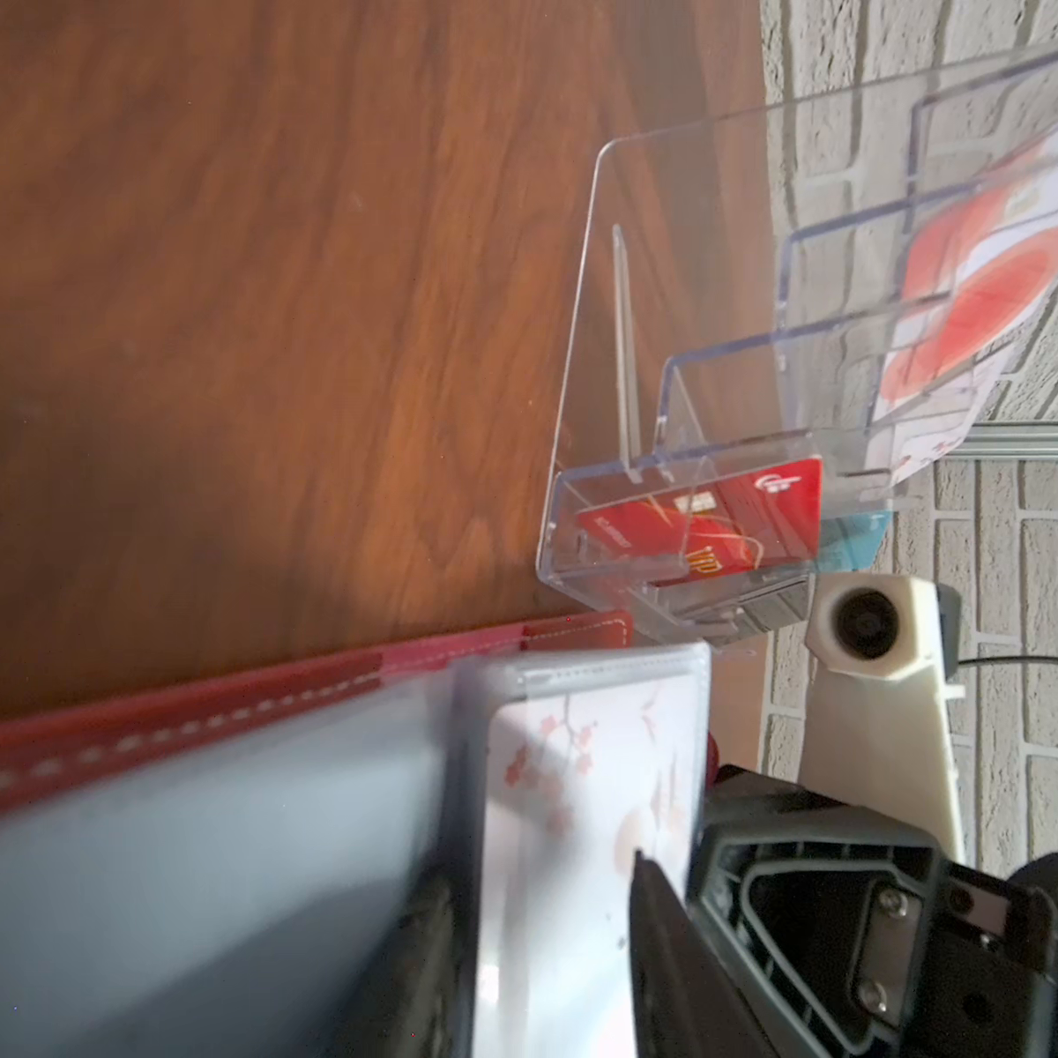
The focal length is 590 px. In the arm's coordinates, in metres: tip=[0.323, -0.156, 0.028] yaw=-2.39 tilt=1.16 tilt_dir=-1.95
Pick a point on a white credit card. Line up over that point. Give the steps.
White credit card: at (584, 778)
Where the gripper would land: (538, 892)
Gap right in the image ≈ 0.009 m
Gap up in the image ≈ 0.014 m
Image right, in the arm's axes = (cos(yaw), sin(yaw)) = (cos(-2.39), sin(-2.39)) = (-0.731, -0.683)
Image up, in the arm's axes = (-sin(yaw), cos(yaw)) = (0.683, -0.731)
Move = gap right × image right + gap up × image up = 0.009 × (-0.731, -0.683) + 0.014 × (0.683, -0.731) = (0.003, -0.016) m
Goal = tip + move = (0.323, -0.156) + (0.003, -0.016) = (0.326, -0.172) m
Distance to move = √(0.003² + (-0.016)²) = 0.016 m
Lined up already (within 0.02 m)? 0.016 < 0.02, so yes
